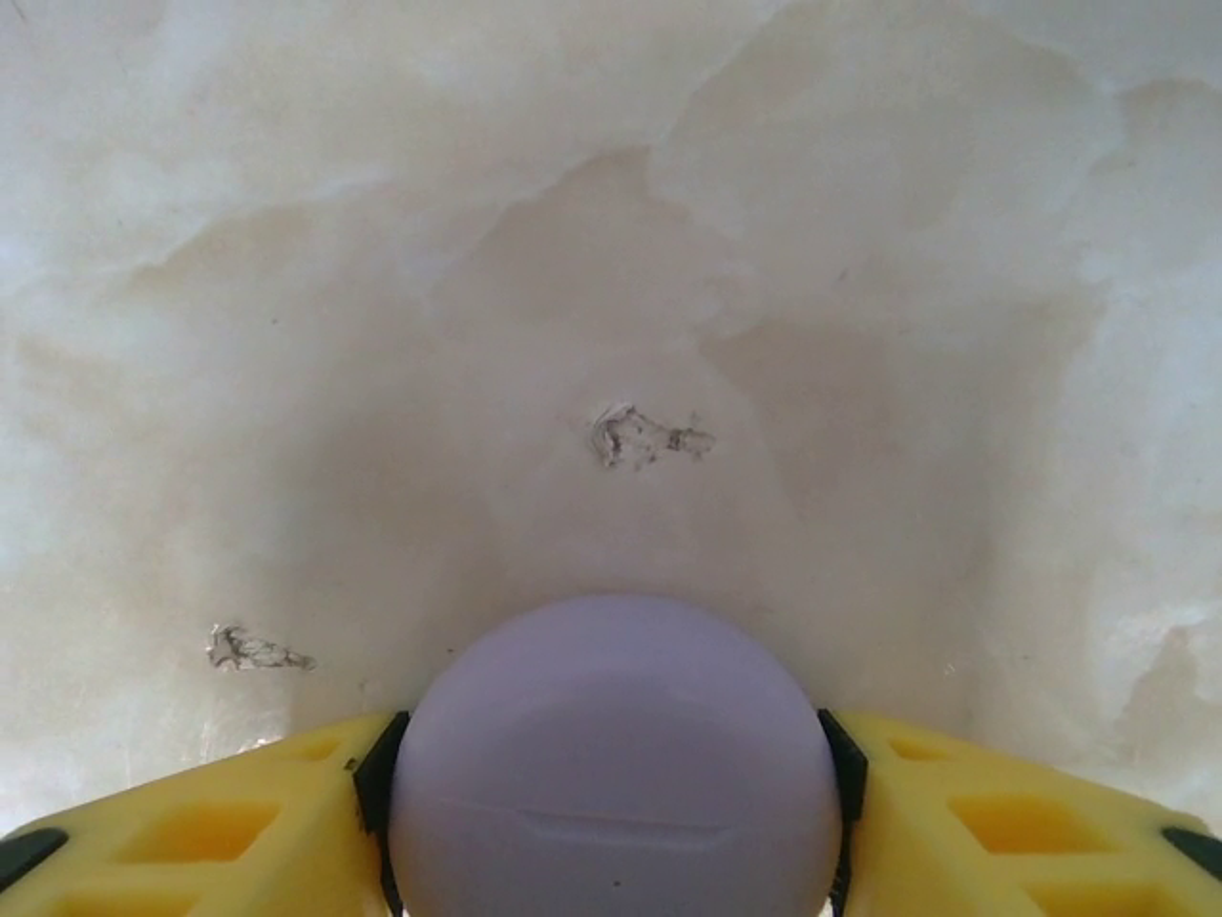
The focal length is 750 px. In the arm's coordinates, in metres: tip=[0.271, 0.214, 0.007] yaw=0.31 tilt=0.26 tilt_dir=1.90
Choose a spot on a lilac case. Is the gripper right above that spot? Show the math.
Lilac case: pixel (611, 709)
Going straight down, the gripper lands at: (616, 750)
Offset right in the picture ~ 0.000 m
Offset up in the picture ~ 0.015 m
Picture right, in the arm's axes = (cos(yaw), sin(yaw)) = (cos(0.31), sin(0.31)) = (0.952, 0.305)
Picture up, in the arm's axes = (-sin(yaw), cos(yaw)) = (-0.305, 0.952)
Move = offset right * picture right + offset up * picture up = 0.000 * (0.952, 0.305) + 0.015 * (-0.305, 0.952) = (-0.005, 0.014) m
New position = tip + move = (0.271, 0.214) + (-0.005, 0.014) = (0.266, 0.228) m
Length of the move = sqrt((-0.005)**2 + 0.014**2) = 0.015 m
Lined up (within 0.02 m)? 0.015 < 0.02, so yes
